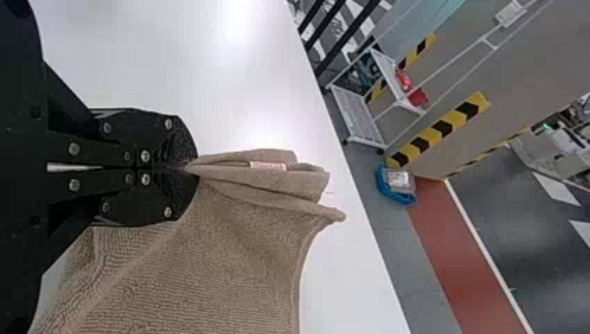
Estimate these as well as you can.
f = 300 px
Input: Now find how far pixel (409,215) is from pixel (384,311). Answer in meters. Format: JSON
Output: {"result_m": 1.94}
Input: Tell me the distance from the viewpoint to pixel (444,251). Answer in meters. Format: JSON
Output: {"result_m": 2.20}
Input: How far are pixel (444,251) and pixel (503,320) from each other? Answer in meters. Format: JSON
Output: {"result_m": 0.61}
